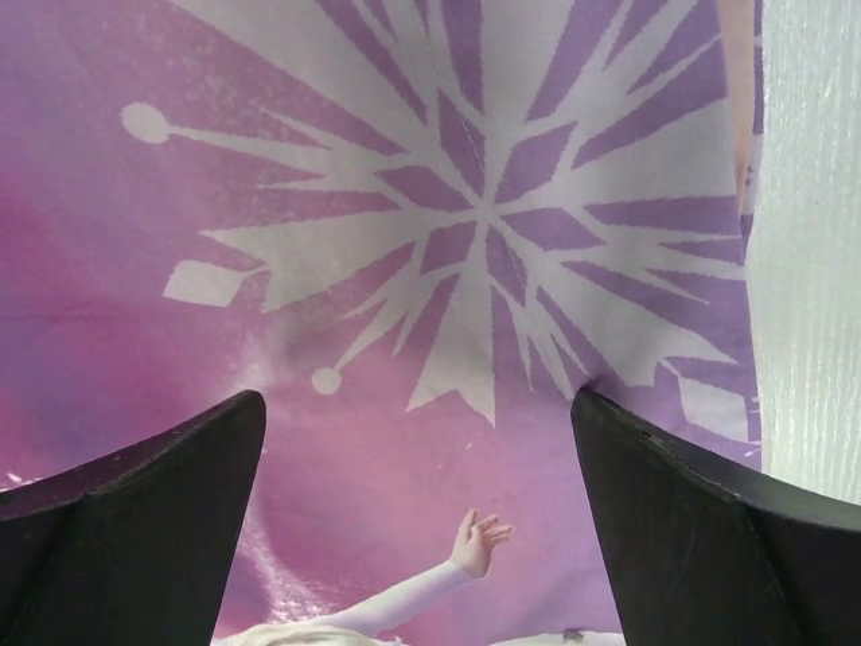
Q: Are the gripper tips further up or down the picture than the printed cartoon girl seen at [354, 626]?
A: up
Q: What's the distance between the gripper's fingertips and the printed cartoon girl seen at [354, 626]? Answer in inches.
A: 7.2 in
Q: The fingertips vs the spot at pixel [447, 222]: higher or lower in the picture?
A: lower
